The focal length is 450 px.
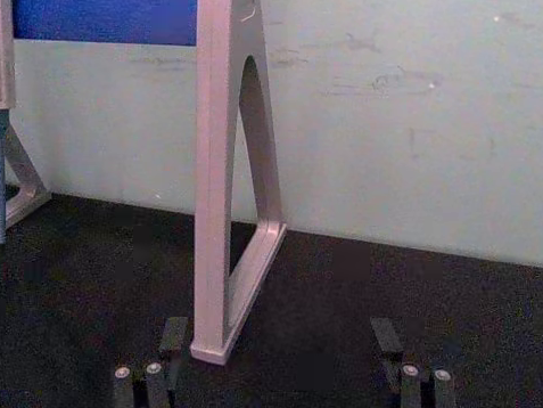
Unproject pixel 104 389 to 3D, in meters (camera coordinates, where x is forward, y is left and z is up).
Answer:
(0.297, 0.111, -0.123)

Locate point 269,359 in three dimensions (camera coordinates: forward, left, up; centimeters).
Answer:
(31.7, 0.2, -10.9)

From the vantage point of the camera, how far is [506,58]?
1.108 feet

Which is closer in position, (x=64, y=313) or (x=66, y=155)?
(x=64, y=313)

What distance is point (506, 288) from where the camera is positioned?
37.8cm

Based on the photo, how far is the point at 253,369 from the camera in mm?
311

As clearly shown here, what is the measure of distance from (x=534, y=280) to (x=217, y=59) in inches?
12.73

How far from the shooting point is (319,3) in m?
0.348

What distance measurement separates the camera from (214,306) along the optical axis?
11.84 inches

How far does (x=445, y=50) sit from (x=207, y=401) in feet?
1.005

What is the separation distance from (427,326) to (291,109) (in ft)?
0.685

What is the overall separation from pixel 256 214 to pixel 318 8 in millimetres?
185

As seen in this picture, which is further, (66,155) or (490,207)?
(66,155)

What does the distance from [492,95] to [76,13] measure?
0.309m

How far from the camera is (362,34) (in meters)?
0.352

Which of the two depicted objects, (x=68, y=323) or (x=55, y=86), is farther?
(x=55, y=86)

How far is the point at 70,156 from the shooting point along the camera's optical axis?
497 mm

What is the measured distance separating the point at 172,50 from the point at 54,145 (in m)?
0.194

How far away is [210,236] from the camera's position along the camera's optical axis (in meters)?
0.286

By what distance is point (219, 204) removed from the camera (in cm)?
27.7

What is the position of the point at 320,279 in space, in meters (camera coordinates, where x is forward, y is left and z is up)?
(0.388, -0.042, -0.065)
